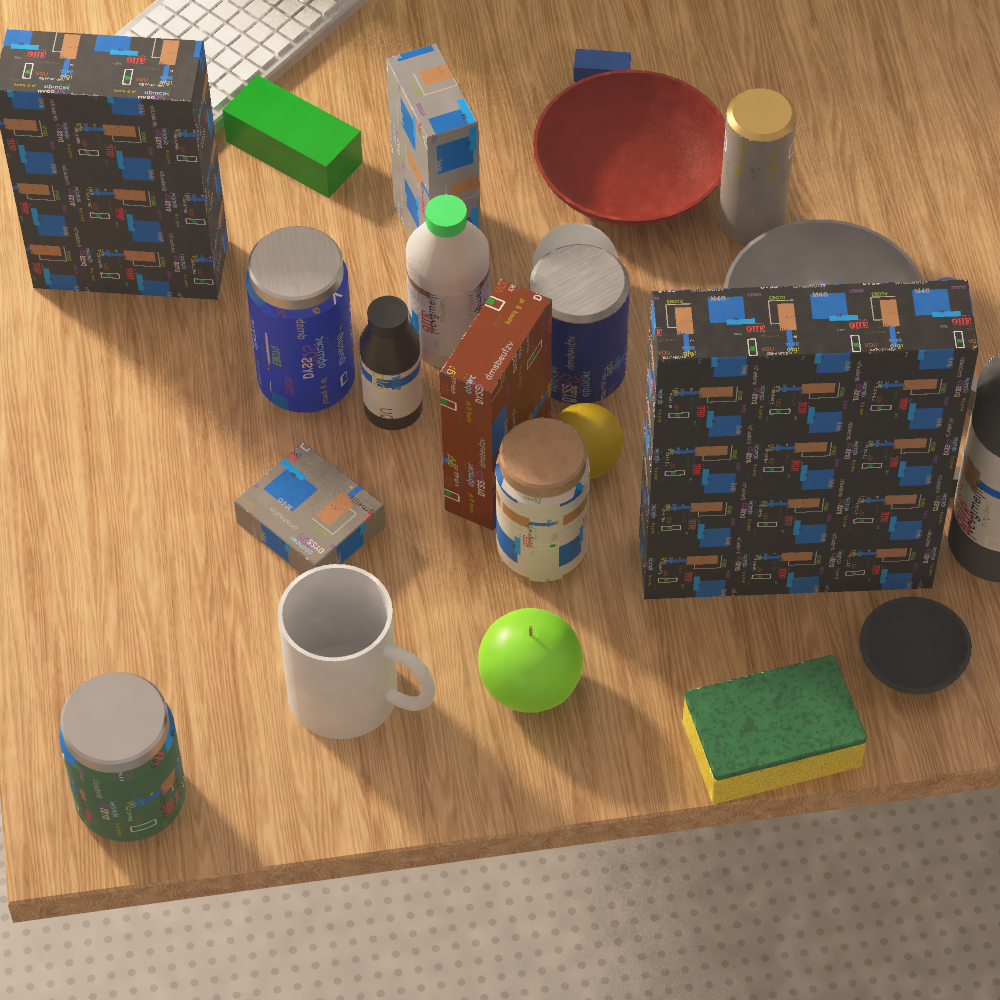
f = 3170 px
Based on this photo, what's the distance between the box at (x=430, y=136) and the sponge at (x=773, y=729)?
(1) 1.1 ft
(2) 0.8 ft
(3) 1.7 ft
(3)
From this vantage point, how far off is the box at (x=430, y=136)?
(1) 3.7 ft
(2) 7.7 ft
(2)
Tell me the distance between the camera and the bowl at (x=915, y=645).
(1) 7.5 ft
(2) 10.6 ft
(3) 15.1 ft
(1)
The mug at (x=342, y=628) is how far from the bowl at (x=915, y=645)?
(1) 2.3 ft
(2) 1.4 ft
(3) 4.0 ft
(2)
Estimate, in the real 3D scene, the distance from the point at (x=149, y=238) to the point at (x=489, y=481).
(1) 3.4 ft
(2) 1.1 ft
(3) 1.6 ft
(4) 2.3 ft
(2)
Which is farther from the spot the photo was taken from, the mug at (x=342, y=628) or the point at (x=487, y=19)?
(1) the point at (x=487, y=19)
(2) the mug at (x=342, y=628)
(1)
